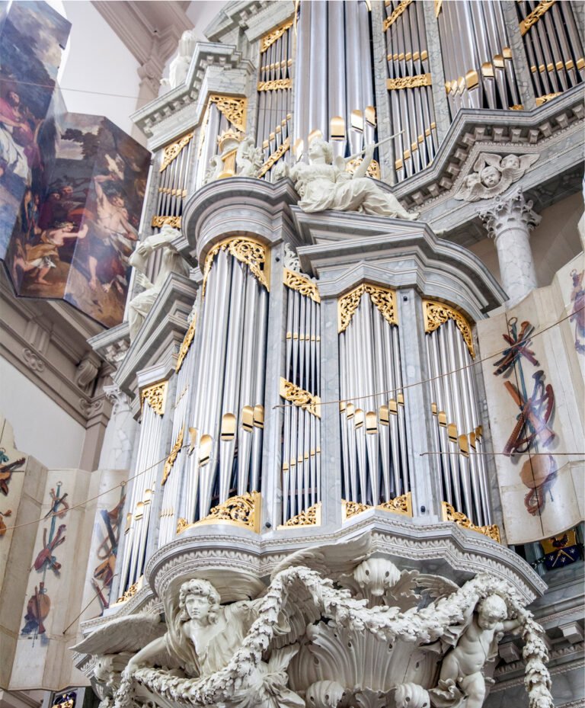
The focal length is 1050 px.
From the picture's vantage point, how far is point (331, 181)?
36.0 ft

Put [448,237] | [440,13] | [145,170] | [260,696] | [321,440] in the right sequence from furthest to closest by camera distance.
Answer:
[145,170]
[440,13]
[448,237]
[321,440]
[260,696]

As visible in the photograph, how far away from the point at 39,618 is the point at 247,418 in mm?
4096

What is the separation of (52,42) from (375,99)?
5.82 m

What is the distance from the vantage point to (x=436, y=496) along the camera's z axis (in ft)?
27.2

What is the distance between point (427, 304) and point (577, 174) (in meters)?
3.20

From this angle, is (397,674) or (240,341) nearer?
(397,674)

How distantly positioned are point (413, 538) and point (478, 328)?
9.34ft

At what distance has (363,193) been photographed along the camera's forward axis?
1084 centimetres

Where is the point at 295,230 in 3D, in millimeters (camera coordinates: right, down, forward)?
(27, -1259, 10727)

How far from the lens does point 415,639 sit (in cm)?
743

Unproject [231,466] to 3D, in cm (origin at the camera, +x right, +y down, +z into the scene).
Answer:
(-50, 93, 870)

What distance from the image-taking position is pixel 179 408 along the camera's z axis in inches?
398

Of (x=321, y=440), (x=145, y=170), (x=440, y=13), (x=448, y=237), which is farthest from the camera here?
(x=145, y=170)

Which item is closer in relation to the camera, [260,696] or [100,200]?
[260,696]

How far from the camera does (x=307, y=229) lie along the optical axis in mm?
10578

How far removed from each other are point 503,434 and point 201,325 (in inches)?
119

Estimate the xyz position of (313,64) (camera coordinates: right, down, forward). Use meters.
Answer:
(0.30, -4.08, 14.80)

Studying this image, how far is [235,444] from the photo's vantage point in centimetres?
882

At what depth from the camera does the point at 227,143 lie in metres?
12.3

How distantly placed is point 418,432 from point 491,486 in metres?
0.85

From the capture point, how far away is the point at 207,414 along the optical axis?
29.9 feet

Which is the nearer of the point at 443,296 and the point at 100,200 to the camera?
the point at 443,296
